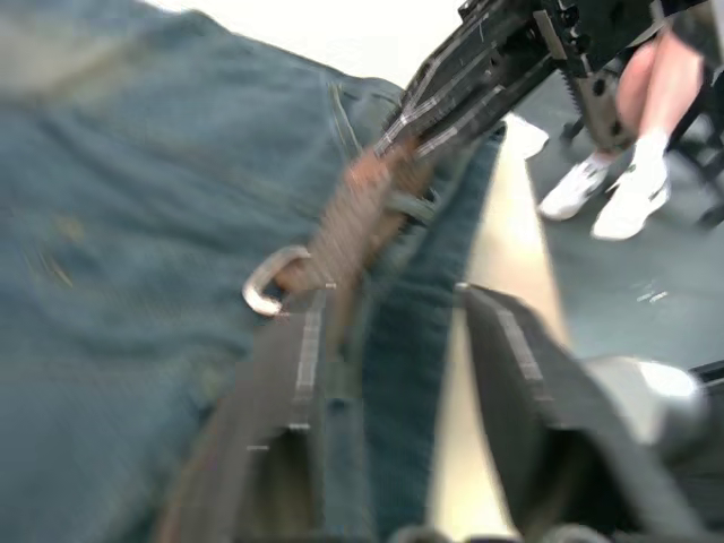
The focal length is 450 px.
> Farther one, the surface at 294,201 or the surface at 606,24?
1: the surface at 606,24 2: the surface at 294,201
2
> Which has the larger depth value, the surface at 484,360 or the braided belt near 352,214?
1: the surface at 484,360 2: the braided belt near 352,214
2
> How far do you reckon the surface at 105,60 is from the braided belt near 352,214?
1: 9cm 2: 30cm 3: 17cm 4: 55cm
2
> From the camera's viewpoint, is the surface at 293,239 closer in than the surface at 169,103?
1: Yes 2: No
1
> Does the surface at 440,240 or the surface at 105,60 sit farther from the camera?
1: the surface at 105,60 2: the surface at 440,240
1
